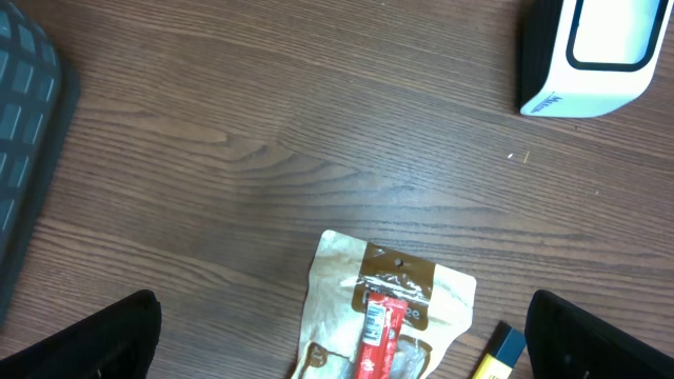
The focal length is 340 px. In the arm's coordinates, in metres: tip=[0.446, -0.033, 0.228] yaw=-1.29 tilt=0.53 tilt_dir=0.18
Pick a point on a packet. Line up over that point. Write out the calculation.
Packet: at (359, 268)
Where the gripper would land: (323, 242)
Gap right in the image ≈ 0.033 m
Gap up in the image ≈ -0.023 m
Image right, in the arm's axes = (cos(yaw), sin(yaw)) = (cos(-1.29), sin(-1.29)) = (0.277, -0.961)
Image up, in the arm's axes = (-sin(yaw), cos(yaw)) = (0.961, 0.277)
Move = gap right × image right + gap up × image up = 0.033 × (0.277, -0.961) + (-0.023) × (0.961, 0.277) = (-0.013, -0.038) m
Target = tip + move = (0.446, -0.033) + (-0.013, -0.038) = (0.433, -0.071) m
Distance to move = √((-0.013)² + (-0.038)²) = 0.040 m
Already lined up (within 0.02 m)? 0.040 ≥ 0.02, so no
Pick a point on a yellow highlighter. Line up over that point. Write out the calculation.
Yellow highlighter: at (501, 357)
Where the gripper would land: (323, 242)
Gap right in the image ≈ 0.166 m
Gap up in the image ≈ -0.104 m
Image right, in the arm's axes = (cos(yaw), sin(yaw)) = (cos(-1.29), sin(-1.29)) = (0.277, -0.961)
Image up, in the arm's axes = (-sin(yaw), cos(yaw)) = (0.961, 0.277)
Move = gap right × image right + gap up × image up = 0.166 × (0.277, -0.961) + (-0.104) × (0.961, 0.277) = (-0.054, -0.188) m
Target = tip + move = (0.446, -0.033) + (-0.054, -0.188) = (0.392, -0.221) m
Distance to move = √((-0.054)² + (-0.188)²) = 0.196 m
Already lined up (within 0.02 m)? 0.196 ≥ 0.02, so no
